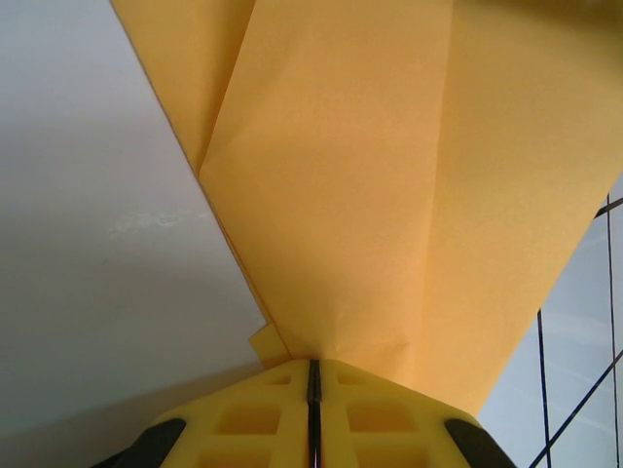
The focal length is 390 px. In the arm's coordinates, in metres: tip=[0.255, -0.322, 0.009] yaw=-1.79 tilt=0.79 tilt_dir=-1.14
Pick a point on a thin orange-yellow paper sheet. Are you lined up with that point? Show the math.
Thin orange-yellow paper sheet: pixel (407, 170)
Where the gripper would land if lowered vertically: (307, 373)
Error right in the picture ~ 0.018 m
Error up in the picture ~ 0.050 m
Picture right, in the arm's axes = (cos(yaw), sin(yaw)) = (cos(-1.79), sin(-1.79)) = (-0.217, -0.976)
Picture up, in the arm's axes = (-sin(yaw), cos(yaw)) = (0.976, -0.217)
Move = error right * picture right + error up * picture up = 0.018 * (-0.217, -0.976) + 0.050 * (0.976, -0.217) = (0.045, -0.028) m
Target = tip + move = (0.255, -0.322) + (0.045, -0.028) = (0.300, -0.350) m
Distance to move = sqrt(0.045**2 + (-0.028)**2) = 0.053 m
Lined up (within 0.02 m)? 0.053 >= 0.02, so no
